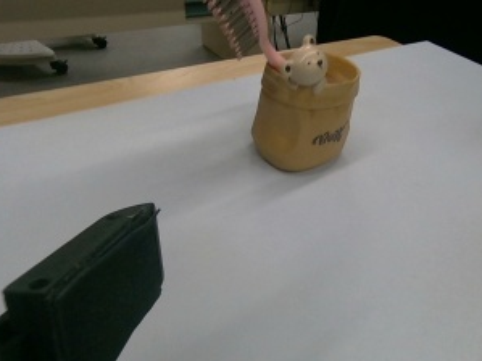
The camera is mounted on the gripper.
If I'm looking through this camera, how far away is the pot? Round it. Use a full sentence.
The distance between the lens and the pot is 26 centimetres.

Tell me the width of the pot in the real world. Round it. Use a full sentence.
From the image, the width of the pot is estimated at 8 centimetres.

